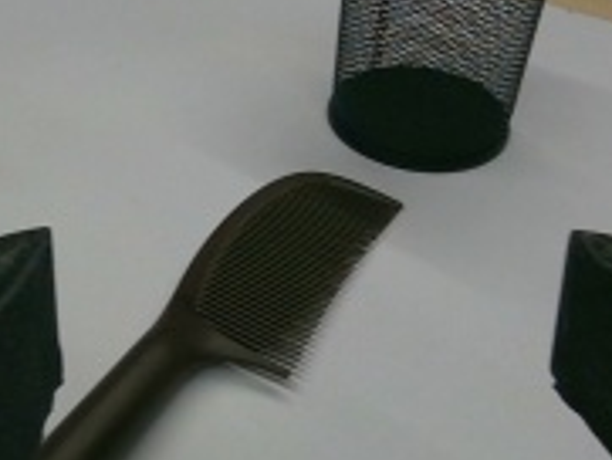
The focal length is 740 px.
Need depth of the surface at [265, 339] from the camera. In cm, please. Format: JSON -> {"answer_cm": 23.4}
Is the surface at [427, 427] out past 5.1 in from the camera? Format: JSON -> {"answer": true}
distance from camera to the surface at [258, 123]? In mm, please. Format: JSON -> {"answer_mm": 337}
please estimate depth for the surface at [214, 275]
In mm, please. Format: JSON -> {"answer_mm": 250}
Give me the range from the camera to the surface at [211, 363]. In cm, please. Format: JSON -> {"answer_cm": 22.9}
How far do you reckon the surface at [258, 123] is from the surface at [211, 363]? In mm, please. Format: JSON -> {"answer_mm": 141}
